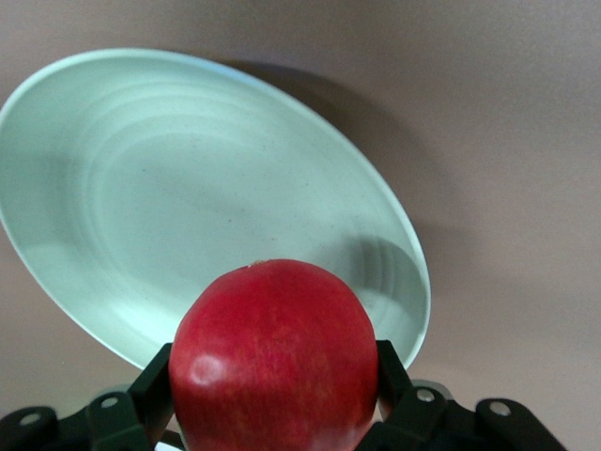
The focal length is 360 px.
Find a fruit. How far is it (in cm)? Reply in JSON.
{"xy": [278, 353], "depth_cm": 11.0}
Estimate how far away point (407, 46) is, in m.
0.124
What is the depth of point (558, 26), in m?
0.110
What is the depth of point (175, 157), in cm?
16.7
